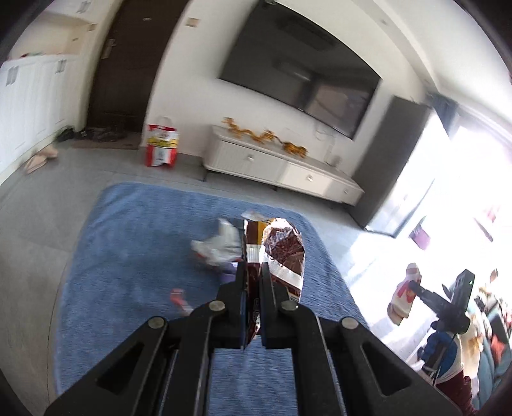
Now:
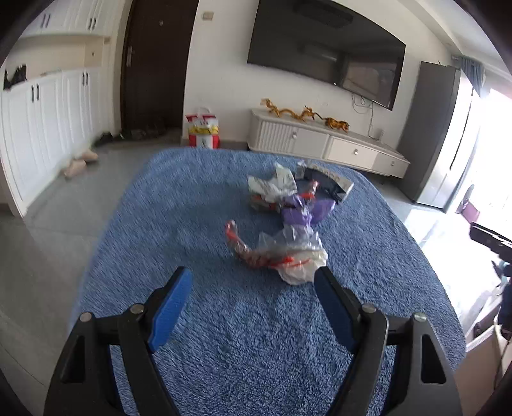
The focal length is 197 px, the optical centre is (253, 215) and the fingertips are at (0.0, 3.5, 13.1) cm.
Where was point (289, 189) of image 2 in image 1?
[229, 250]
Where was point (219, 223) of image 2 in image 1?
[167, 279]
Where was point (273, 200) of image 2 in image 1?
[214, 264]
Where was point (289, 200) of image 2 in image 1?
[227, 267]
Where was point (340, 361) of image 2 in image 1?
[266, 399]
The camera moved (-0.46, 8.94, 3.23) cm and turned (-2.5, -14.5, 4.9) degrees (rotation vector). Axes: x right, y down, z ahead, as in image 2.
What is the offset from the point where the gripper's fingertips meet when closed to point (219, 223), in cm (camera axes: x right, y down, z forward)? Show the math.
Match in image 1: (167, 279)
Lens distortion: too large to triangulate
Depth ≈ 28.4 cm
Right of the camera = (x − centre x) × depth / focal length = (219 − 253) × 28.4 / 197 = -4.9 cm
Down from the camera = (y − centre y) × depth / focal length = (223 − 215) × 28.4 / 197 = 1.2 cm
Offset = (right, down, depth) − fingertips = (-4.9, 1.2, 28.4) − (0.0, 3.5, 13.1) = (-4.9, -2.3, 15.3) cm
Between the fingers? no
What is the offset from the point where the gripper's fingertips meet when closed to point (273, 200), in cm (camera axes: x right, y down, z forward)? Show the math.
Match in image 1: (214, 264)
Lens distortion: small
Corrected for the turn = (214, 264) rotated by (2.5, 14.5, -4.9) degrees = (268, 255)
Parallax in y = 255 − 200 = 55 px
Pixels from centre = 255 − 215 = 40 px
Depth = (focal length × move down − pixels from centre × move ahead) / parallax = (197 × 8.94 − 40 × 3.23) / 55 = (1761.18 − 129.2) / 55 = 1631.98 / 55 = 29.7 cm
Right of the camera = (x − centre x) × depth / focal length = (273 − 253) × 29.7 / 197 = 3.0 cm
Down from the camera = (y − centre y) × depth / focal length = (200 − 215) × 29.7 / 197 = -2.3 cm
Offset = (right, down, depth) − fingertips = (3.0, -2.3, 29.7) − (0.0, 3.5, 13.1) = (3.0, -5.8, 16.6) cm
Between the fingers? no
